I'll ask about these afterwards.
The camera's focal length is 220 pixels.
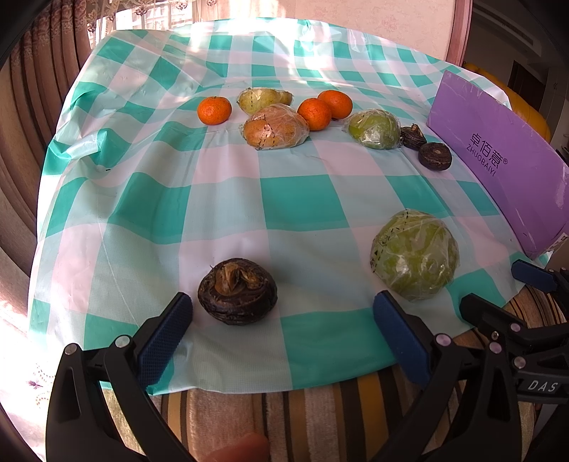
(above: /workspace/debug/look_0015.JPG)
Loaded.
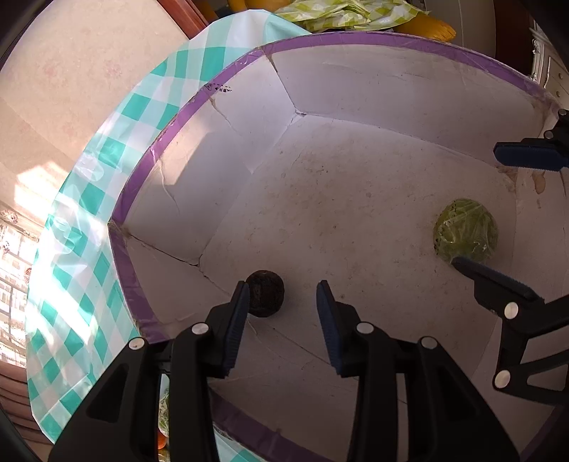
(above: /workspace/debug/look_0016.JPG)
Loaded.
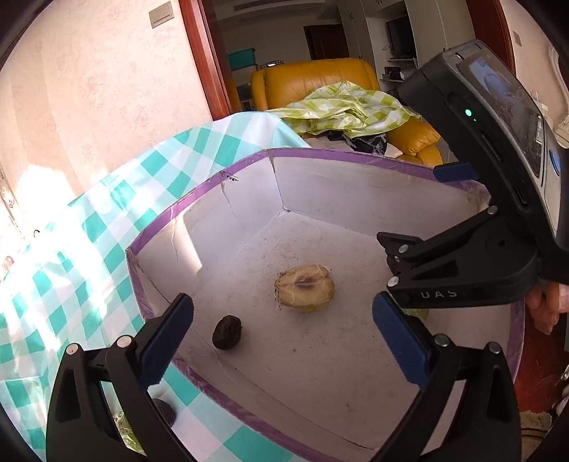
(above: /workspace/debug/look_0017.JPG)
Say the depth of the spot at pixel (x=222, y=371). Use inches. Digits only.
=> 6.2
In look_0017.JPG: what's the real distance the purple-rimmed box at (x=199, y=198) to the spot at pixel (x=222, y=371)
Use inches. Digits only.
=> 7.9
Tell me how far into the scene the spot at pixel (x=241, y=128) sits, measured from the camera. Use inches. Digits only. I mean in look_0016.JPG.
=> 8.7
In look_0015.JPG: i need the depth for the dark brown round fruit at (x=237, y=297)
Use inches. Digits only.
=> 3.7
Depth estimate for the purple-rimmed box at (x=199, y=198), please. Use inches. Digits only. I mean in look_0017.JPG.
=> 10.2
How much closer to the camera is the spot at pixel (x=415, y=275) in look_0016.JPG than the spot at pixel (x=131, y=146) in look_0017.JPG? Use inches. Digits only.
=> 20.3
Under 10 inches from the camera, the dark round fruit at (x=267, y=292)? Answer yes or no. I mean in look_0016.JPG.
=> Yes.
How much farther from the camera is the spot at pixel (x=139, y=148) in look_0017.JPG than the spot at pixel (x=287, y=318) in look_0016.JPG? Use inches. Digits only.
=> 19.8
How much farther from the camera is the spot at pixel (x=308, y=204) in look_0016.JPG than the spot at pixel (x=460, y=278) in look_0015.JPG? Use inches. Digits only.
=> 3.6
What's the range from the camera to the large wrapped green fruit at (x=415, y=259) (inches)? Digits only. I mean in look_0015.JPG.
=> 4.1
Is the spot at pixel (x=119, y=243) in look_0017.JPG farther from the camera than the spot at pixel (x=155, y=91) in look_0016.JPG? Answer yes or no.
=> Yes.
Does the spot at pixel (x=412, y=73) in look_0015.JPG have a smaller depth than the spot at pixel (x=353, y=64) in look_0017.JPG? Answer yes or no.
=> Yes.
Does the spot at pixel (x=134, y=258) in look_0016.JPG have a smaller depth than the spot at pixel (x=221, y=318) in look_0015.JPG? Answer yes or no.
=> No.
